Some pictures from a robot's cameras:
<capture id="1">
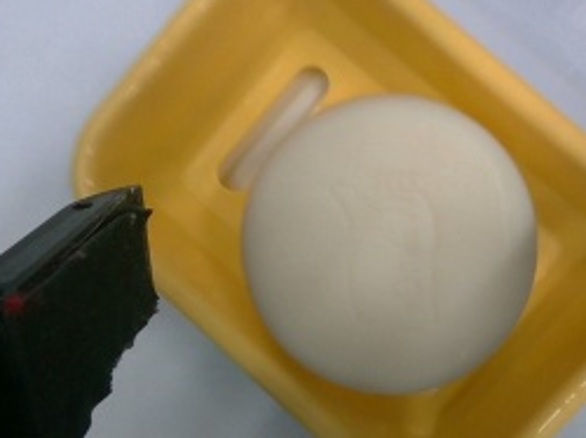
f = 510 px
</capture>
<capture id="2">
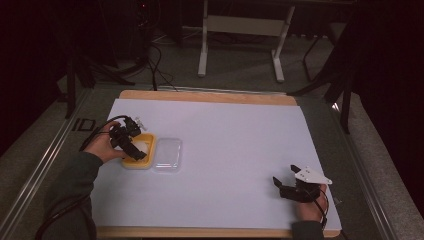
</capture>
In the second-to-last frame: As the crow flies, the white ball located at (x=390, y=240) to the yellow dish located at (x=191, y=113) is 6.8 cm.
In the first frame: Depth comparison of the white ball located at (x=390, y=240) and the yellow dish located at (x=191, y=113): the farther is the yellow dish.
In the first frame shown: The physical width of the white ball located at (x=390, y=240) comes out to 6.2 cm.
